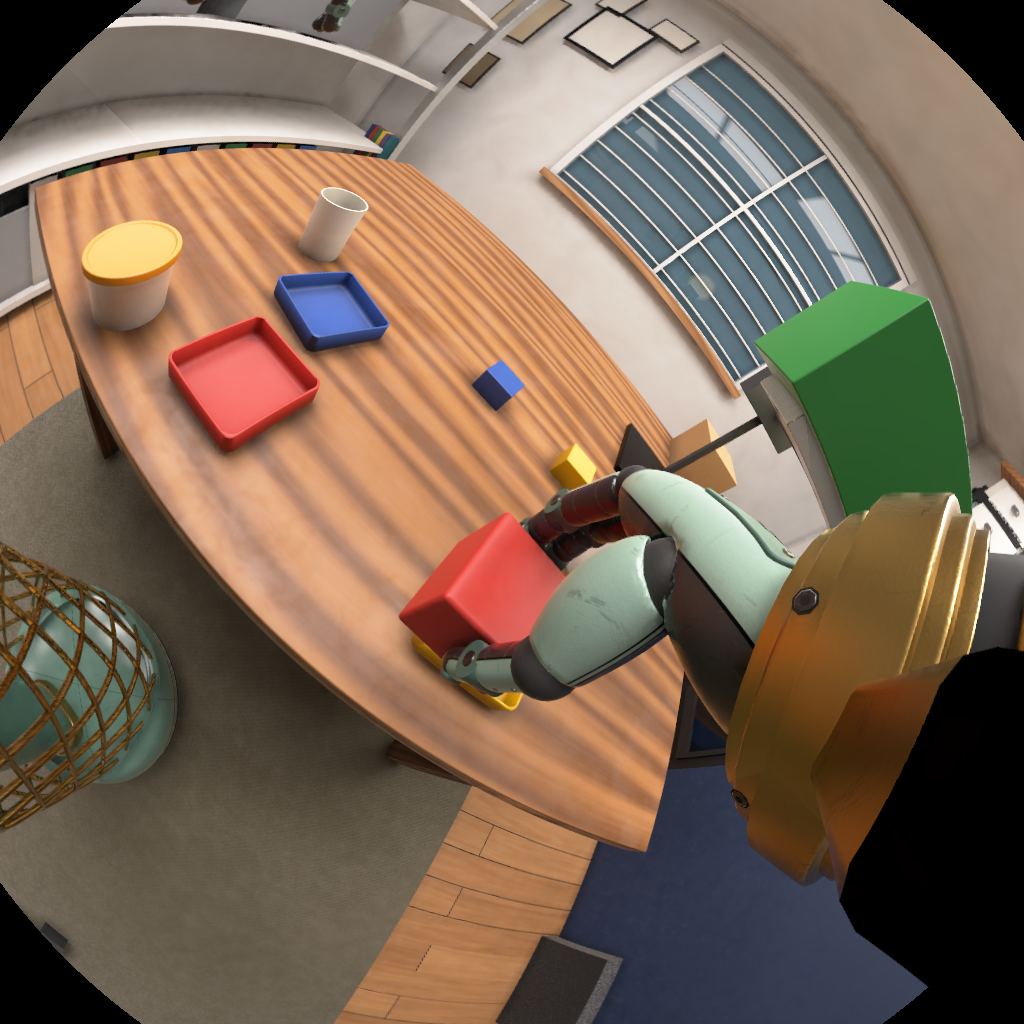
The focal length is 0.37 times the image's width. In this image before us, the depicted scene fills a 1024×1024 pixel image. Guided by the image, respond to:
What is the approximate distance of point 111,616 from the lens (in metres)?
0.342

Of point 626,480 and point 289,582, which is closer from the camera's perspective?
point 626,480

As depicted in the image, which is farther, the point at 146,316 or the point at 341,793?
the point at 341,793

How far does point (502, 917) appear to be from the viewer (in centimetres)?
73.4

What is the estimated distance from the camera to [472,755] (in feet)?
0.919

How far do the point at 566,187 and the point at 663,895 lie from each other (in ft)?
10.482

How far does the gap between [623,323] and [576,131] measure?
49.02 inches

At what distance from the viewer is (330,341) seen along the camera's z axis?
340mm

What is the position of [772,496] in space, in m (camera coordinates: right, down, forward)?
(1.815, -0.108, 2.226)

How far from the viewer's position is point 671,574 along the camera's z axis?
0.070 meters

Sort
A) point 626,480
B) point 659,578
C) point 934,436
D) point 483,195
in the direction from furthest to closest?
point 483,195, point 934,436, point 626,480, point 659,578

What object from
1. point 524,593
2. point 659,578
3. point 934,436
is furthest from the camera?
point 934,436

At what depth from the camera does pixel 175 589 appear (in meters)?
0.651

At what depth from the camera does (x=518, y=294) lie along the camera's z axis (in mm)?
756

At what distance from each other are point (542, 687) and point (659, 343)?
2341 mm

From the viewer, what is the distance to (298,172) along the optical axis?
438 mm

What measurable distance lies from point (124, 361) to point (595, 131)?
236.5 cm

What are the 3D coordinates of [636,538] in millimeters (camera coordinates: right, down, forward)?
(27, 6, 81)

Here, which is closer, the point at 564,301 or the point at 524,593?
the point at 524,593

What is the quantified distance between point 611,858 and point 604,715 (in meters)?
1.262

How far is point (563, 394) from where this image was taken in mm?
667

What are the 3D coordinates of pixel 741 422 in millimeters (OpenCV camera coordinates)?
(1443, -563, 2052)

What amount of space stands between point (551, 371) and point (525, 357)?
6.7 centimetres
